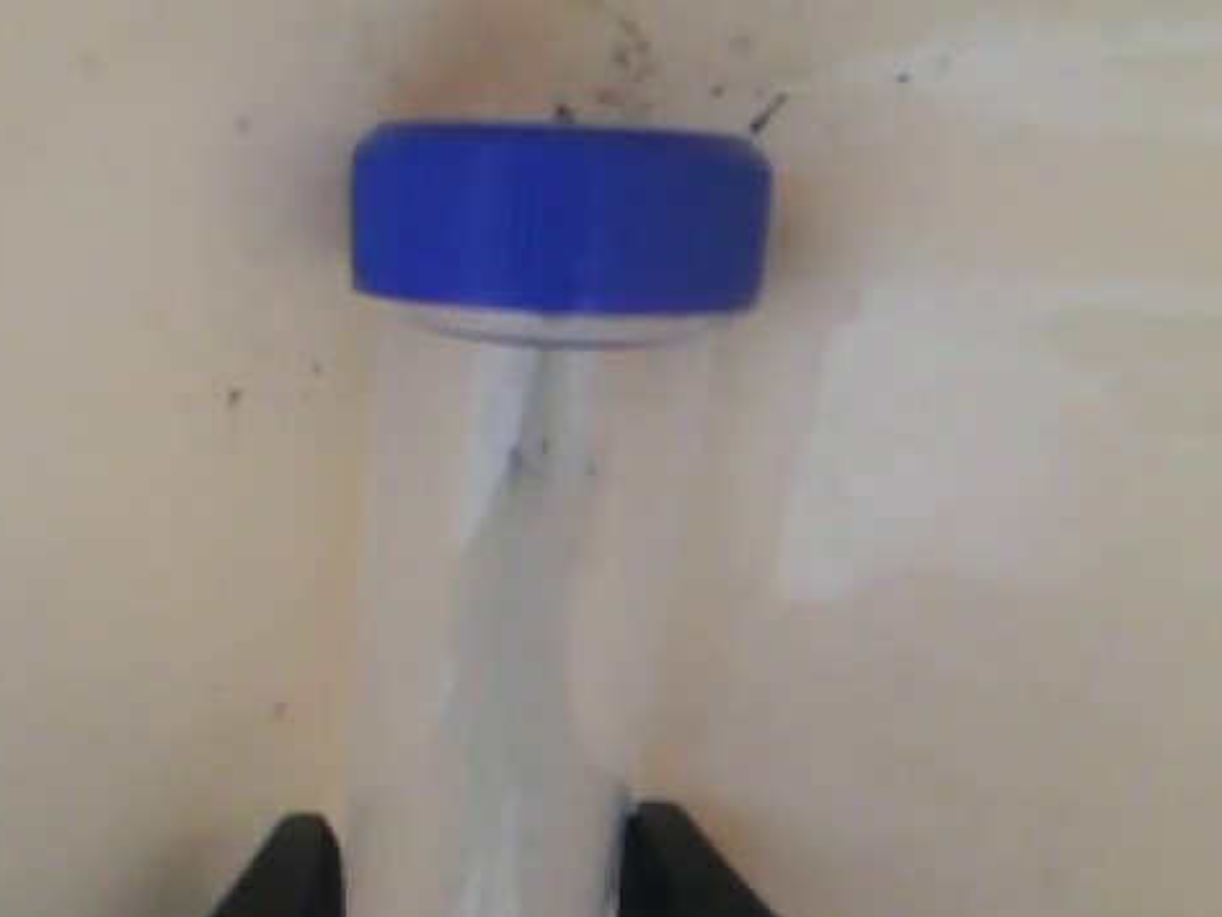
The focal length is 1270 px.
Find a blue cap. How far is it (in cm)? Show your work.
Location: (489, 218)
Edge pixels: (559, 314), (564, 125)
Apparent span = √((564 - 559)² + (314 - 125)²) = 189 px
Real span ≈ 1.2 cm
Depth = focal length × real span / apparent span = 1270 × 1.2 / 189 = 8.1 cm
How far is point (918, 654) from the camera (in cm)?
11.7
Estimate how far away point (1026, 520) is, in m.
0.111
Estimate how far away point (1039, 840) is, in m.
0.118
